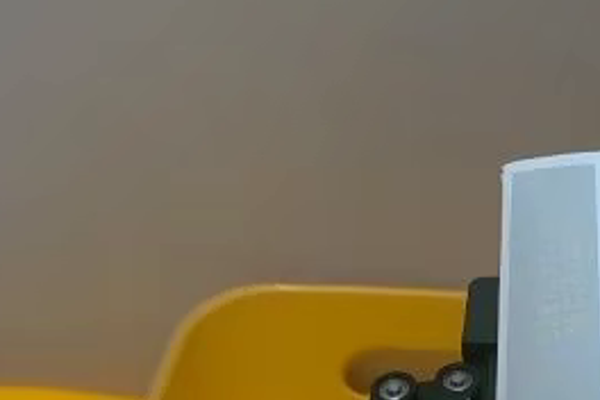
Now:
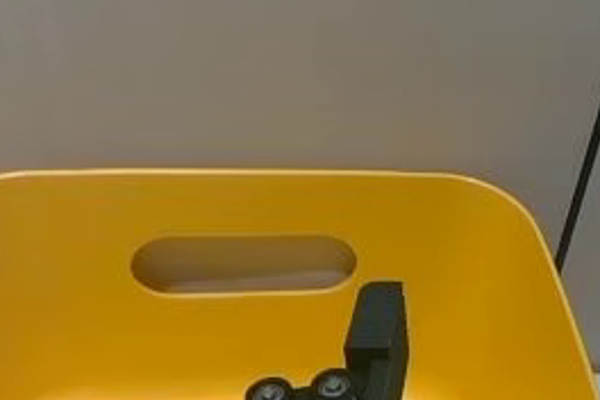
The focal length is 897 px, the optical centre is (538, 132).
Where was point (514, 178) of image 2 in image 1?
out of view
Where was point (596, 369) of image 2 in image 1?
out of view
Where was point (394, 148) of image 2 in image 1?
hidden
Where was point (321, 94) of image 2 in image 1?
hidden
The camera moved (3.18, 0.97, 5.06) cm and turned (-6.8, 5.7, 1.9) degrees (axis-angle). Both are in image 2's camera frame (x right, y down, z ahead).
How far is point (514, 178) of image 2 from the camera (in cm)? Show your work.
Match in image 1: out of view, so can't triangulate
Estimated depth ≈ 34.0 cm
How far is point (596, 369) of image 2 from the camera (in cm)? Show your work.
Match in image 1: out of view, so can't triangulate
Estimated depth ≈ 43.1 cm
